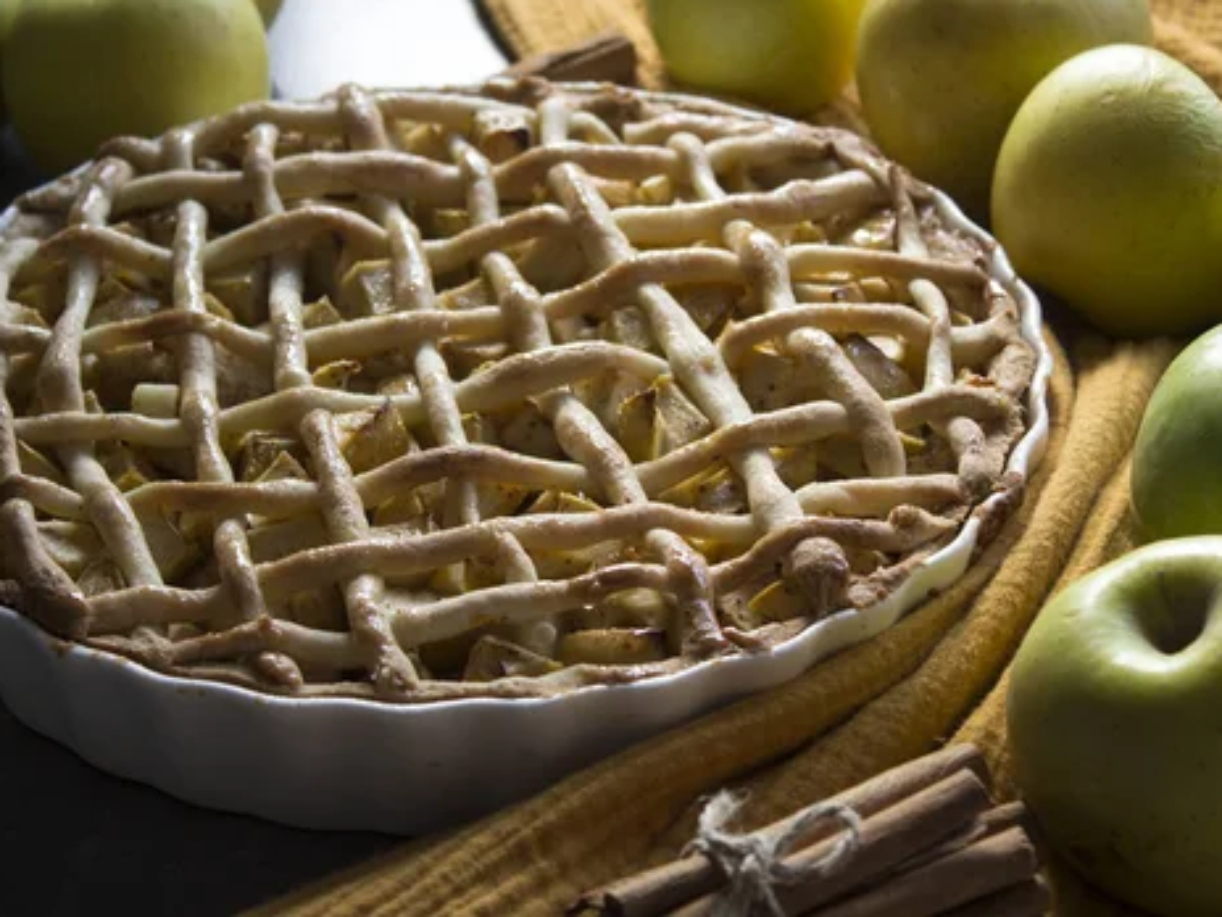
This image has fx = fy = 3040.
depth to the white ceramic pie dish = 63.4 centimeters.
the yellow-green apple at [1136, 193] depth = 75.5 centimeters.
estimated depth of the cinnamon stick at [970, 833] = 60.7 centimeters.
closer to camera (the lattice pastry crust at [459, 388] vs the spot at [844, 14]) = The lattice pastry crust at [459, 388].
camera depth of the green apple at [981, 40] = 80.7 centimeters.
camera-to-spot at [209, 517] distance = 67.6 centimeters.
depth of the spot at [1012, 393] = 71.3 centimeters.
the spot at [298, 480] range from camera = 68.3 centimeters.
